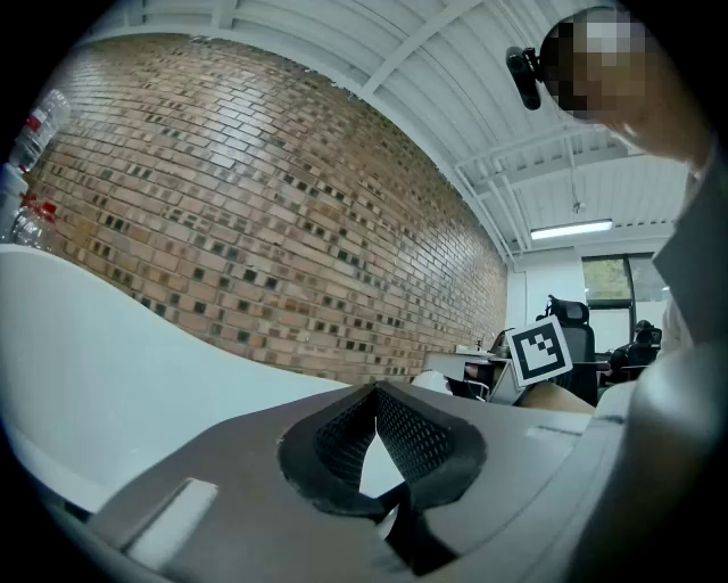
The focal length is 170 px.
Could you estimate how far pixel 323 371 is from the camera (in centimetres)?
76.1

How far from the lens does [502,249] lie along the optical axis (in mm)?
2496

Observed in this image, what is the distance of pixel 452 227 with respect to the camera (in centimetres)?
147.5

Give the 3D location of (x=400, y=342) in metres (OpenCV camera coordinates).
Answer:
(0.213, 0.317, 1.043)

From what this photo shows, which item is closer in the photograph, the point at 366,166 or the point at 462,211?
the point at 366,166

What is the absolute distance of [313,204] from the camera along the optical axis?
753mm

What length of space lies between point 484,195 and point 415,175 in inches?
47.94

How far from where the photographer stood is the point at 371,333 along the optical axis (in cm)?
92.0

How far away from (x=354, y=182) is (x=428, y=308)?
958 mm

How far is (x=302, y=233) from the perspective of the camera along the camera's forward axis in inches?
28.53

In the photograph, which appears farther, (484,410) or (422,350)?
(422,350)

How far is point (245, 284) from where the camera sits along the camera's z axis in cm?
59.2

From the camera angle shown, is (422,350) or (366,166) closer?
(366,166)

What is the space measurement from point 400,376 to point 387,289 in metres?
0.572

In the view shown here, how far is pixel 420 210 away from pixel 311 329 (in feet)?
3.718

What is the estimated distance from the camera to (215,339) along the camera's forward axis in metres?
0.518

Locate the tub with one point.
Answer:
(102, 353)

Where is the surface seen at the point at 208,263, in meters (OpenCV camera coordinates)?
(-0.602, -0.107, 0.512)
